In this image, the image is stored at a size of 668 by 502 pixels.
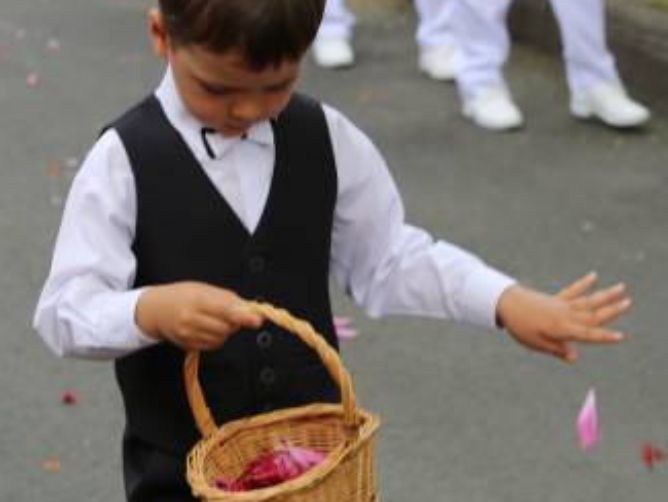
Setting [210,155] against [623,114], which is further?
[623,114]

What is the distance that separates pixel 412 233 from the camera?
365 cm

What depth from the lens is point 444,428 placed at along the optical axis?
5907mm

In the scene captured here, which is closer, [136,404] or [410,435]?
[136,404]

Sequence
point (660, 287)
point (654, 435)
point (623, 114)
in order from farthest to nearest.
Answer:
point (623, 114) → point (660, 287) → point (654, 435)

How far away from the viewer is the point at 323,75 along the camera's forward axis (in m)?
9.59

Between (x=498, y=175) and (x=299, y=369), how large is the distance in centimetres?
462

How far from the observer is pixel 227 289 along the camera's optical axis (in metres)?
3.39

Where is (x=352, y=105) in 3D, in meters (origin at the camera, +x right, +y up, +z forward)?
(0.08, 0.59, 9.08)

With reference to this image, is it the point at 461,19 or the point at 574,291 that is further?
the point at 461,19

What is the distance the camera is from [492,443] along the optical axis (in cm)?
580

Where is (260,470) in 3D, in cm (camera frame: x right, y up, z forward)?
(-11, -33, 337)

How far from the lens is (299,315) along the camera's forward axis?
11.4 ft

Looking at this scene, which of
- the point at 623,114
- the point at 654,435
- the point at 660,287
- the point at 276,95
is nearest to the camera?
the point at 276,95

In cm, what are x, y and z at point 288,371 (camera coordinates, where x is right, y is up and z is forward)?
(-7, -19, 349)

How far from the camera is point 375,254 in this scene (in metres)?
3.62

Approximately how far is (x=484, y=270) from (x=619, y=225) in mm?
3958

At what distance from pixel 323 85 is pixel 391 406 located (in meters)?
3.54

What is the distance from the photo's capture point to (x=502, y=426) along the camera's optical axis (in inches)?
232

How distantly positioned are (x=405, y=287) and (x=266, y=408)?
31 centimetres

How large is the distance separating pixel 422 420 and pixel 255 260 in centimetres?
261

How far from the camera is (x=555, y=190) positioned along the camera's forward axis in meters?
7.84

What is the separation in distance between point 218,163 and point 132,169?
14 cm
